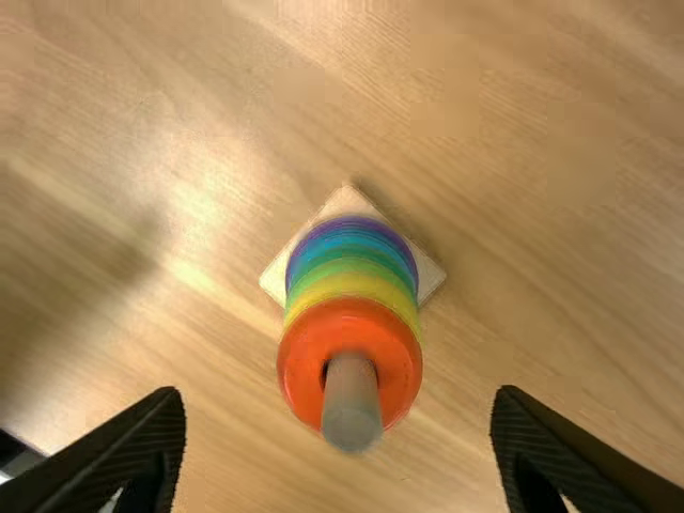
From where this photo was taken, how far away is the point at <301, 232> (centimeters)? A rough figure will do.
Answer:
The z-distance from the camera to the point at <301, 232> is 26 centimeters.
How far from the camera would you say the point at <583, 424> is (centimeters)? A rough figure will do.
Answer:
From the lens, the point at <583, 424> is about 28 centimeters away.
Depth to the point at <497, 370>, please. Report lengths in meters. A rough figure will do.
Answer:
The distance between the lens and the point at <497, 370> is 0.28 meters.
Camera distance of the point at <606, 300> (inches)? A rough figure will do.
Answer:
Seen from the camera, the point at <606, 300> lies at a depth of 11 inches.
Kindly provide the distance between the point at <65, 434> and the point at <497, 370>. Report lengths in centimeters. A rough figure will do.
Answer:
The distance separating the point at <65, 434> and the point at <497, 370> is roughly 31 centimeters.
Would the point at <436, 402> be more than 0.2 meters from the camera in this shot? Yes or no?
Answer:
yes
